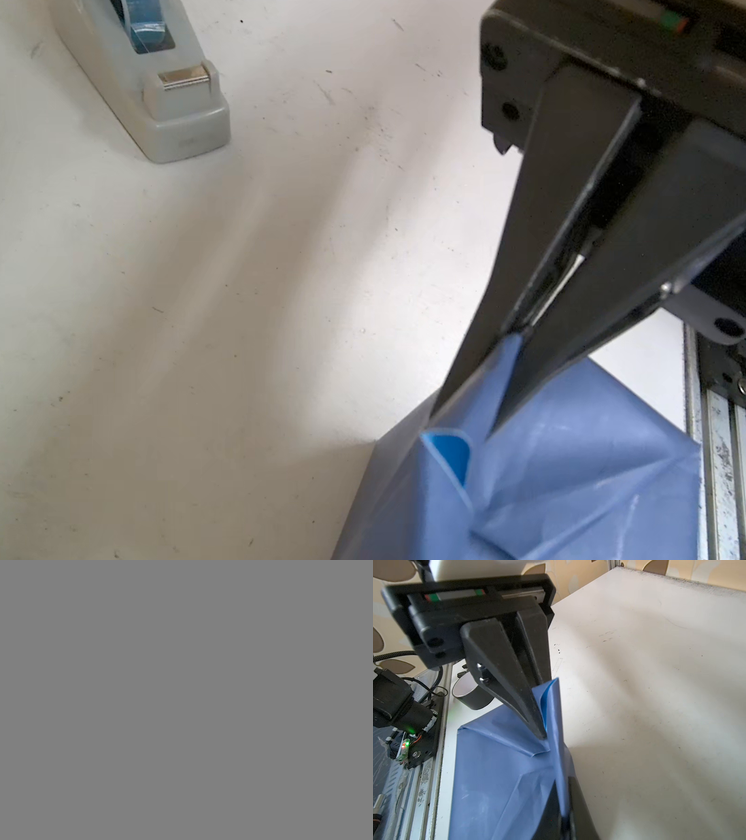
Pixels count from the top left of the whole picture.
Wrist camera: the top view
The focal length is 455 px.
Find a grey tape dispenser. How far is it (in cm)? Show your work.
Location: (138, 56)
Endpoints: (79, 66), (187, 14)
Apparent span = √((187 − 79)² + (66 − 14)²) = 120 px
Physical span ≈ 6.6 cm
Distance from the camera = focal length × physical span ÷ apparent span = 455 × 6.6 ÷ 120 = 25.0 cm
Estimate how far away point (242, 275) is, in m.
0.26
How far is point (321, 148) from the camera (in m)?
0.31
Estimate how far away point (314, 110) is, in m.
0.32
